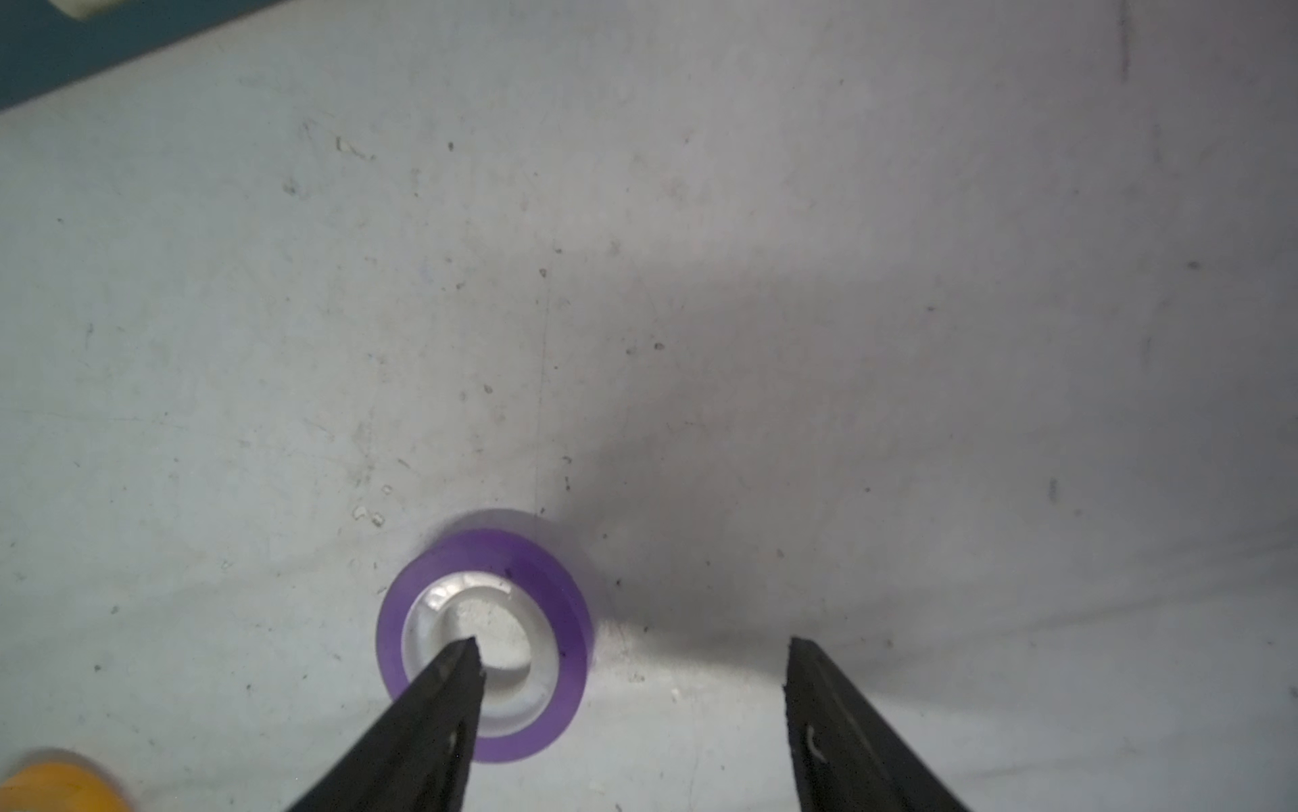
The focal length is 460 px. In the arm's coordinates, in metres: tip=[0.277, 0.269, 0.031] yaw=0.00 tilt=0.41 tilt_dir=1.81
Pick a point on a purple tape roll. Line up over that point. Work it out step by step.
Purple tape roll: pixel (502, 553)
Where the gripper would land: (642, 620)
Offset right in the picture ≈ -0.034 m
Offset up in the picture ≈ 0.017 m
Picture right, in the arm's axes = (cos(yaw), sin(yaw)) = (cos(0.00), sin(0.00)) = (1.000, 0.000)
Picture up, in the arm's axes = (-sin(yaw), cos(yaw)) = (0.000, 1.000)
Move = offset right × picture right + offset up × picture up = -0.034 × (1.000, 0.000) + 0.017 × (0.000, 1.000) = (-0.034, 0.017) m
New position = tip + move = (0.277, 0.269) + (-0.034, 0.017) = (0.243, 0.286) m
Distance to move = √((-0.034)² + 0.017²) = 0.038 m
Lined up before the move (within 0.02 m)? 0.038 ≥ 0.02, so no
